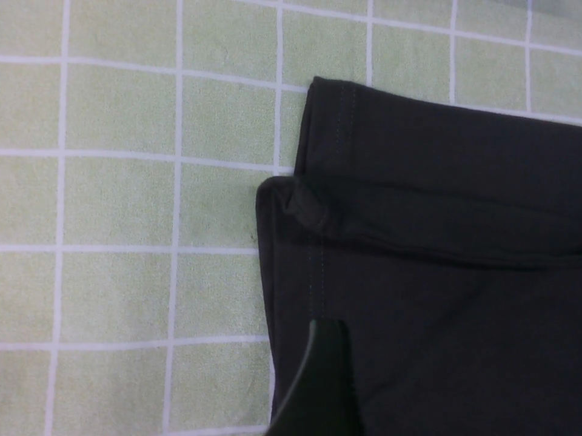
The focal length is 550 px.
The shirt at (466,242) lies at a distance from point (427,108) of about 71mm.
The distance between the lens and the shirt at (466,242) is 280mm.
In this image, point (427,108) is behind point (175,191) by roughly 40mm.
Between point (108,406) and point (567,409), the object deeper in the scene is point (567,409).
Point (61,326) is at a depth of 221mm.
